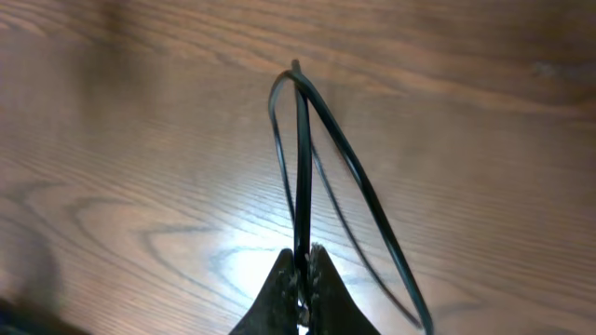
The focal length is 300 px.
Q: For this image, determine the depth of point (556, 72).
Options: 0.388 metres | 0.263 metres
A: 0.263 metres
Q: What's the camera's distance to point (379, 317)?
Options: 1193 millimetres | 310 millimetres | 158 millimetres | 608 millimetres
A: 310 millimetres
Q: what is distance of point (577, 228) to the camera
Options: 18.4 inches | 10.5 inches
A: 10.5 inches
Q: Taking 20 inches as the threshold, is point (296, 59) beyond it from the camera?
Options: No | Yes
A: No
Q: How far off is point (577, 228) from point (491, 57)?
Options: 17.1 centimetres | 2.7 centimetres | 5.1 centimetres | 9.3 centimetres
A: 17.1 centimetres
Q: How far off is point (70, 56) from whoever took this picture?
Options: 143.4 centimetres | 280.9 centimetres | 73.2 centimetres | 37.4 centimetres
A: 37.4 centimetres
